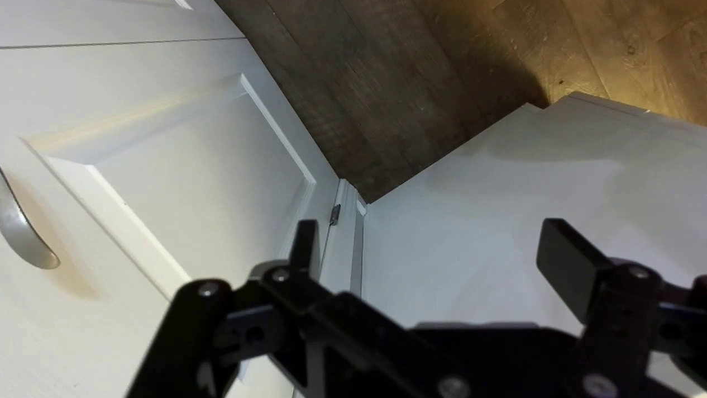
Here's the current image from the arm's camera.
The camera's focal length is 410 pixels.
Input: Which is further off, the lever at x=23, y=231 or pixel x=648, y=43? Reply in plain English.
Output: Pixel x=648, y=43.
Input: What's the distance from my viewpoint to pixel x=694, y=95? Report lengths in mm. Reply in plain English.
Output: 1104 millimetres or so.
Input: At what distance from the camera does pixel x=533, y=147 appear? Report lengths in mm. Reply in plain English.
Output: The camera is 887 millimetres from pixel x=533, y=147.
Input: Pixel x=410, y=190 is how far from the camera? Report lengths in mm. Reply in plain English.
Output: About 1119 millimetres from the camera.
